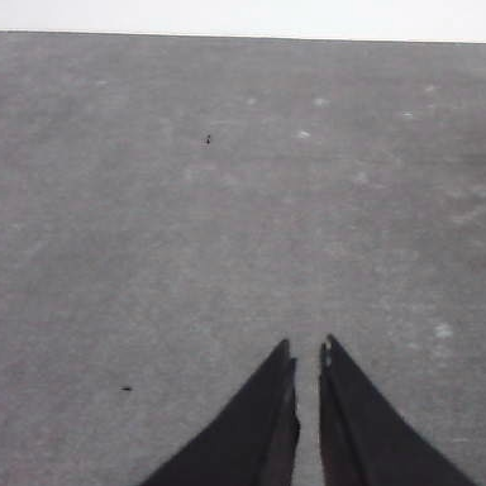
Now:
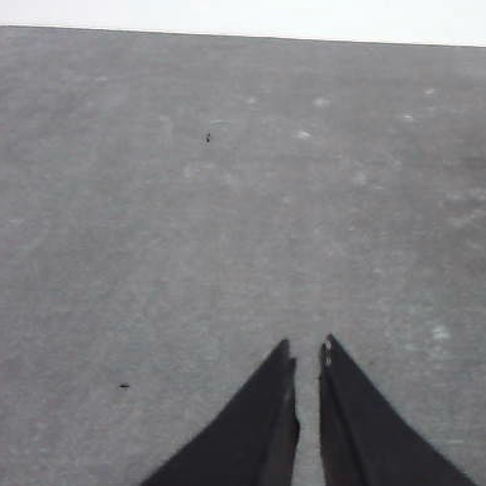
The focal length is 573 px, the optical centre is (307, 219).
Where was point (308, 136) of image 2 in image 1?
[308, 135]
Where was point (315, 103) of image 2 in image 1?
[315, 102]
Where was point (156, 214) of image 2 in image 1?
[157, 216]
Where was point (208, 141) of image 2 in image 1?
[208, 142]
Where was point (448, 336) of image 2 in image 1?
[451, 333]
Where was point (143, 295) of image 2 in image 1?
[145, 298]
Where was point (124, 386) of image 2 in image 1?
[127, 389]
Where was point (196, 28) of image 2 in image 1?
[195, 30]
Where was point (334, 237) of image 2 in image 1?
[336, 236]
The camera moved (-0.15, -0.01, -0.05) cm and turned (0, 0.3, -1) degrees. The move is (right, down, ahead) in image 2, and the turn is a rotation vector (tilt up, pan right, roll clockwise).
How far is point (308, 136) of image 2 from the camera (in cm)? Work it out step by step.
In image 1: (308, 135)
Lens distortion: small
Without the rotation = (308, 135) rotated by (0, -0.3, 1) degrees = (306, 135)
Disparity in x = 306 - 308 = -2 px, too small to triangulate
Depth by eye ≈ 47.1 cm
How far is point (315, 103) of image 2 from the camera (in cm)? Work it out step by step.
In image 1: (315, 102)
Lens distortion: small
Without the rotation = (315, 102) rotated by (0, -0.3, 1) degrees = (314, 102)
Disparity in x = 314 - 315 = -1 px, too small to triangulate
Depth by eye ≈ 53.1 cm
